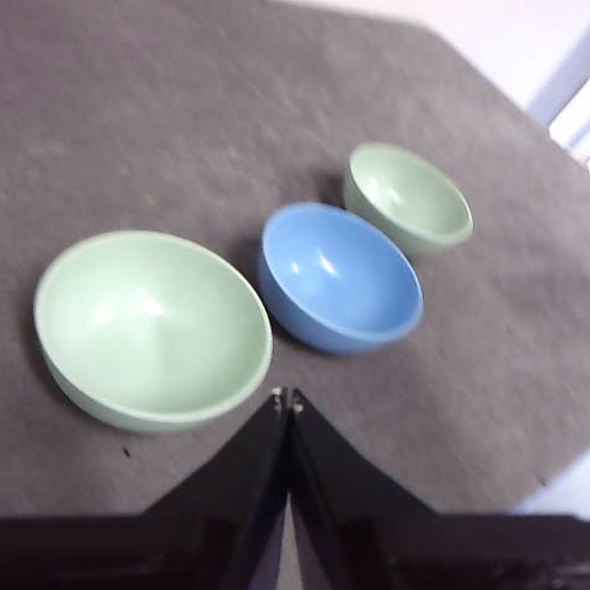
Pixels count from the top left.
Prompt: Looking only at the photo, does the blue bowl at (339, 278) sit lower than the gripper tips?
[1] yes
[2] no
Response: [2]

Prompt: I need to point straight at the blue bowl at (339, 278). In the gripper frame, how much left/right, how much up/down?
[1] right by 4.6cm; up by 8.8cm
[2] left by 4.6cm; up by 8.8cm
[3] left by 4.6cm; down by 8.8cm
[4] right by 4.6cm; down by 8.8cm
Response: [4]

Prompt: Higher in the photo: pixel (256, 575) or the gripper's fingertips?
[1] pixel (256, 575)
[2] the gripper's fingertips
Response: [2]

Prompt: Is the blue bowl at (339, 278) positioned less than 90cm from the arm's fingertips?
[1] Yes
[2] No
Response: [1]

